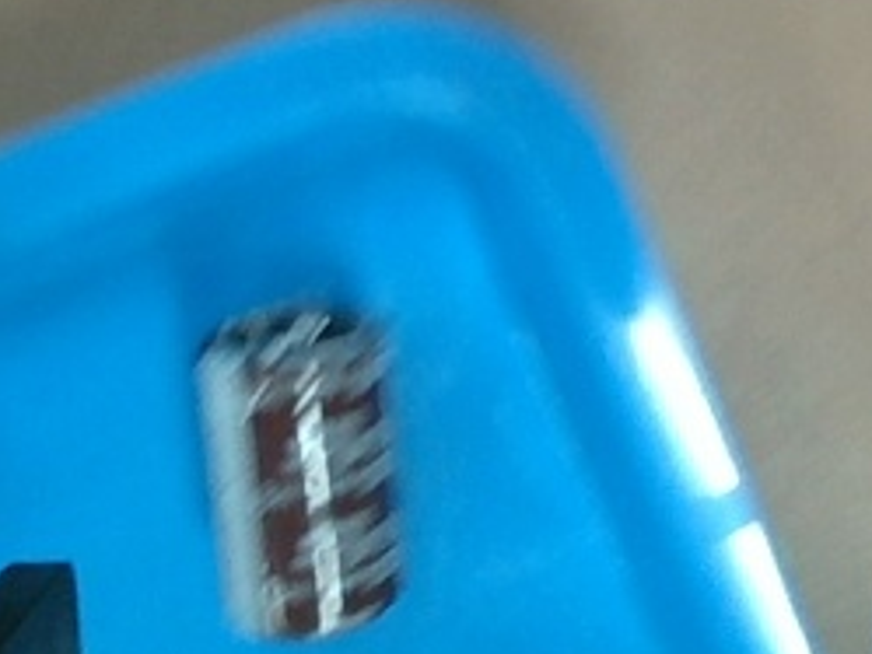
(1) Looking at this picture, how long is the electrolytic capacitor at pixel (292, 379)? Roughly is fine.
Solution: That's around 53 mm.
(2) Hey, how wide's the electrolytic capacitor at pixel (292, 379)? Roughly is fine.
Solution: Approximately 28 mm.
